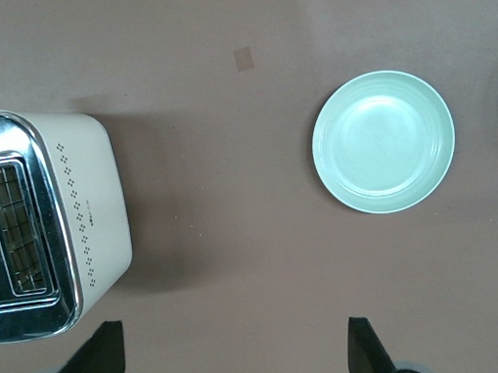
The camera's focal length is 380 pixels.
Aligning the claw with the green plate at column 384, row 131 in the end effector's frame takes 18.4 cm to the right and 10.4 cm up.
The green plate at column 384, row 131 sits 44.3 cm from the gripper's fingertips.
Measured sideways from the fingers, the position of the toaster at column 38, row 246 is 22.5 cm to the left.
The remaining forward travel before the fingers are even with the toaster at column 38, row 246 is 23.0 cm.
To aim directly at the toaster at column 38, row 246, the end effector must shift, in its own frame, down.
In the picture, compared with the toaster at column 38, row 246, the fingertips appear lower.
